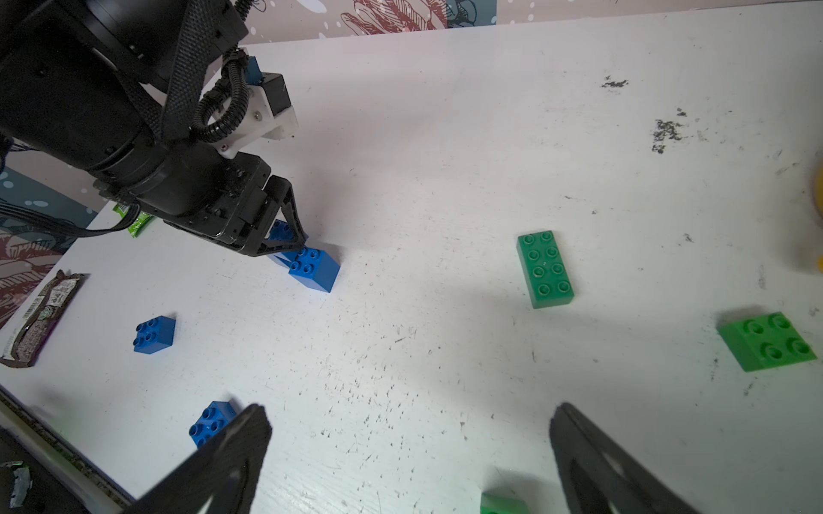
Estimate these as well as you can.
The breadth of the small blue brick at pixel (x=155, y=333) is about 0.04 m.
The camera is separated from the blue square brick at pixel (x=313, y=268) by 0.30 m.
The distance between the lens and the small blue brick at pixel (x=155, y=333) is 0.34 m.
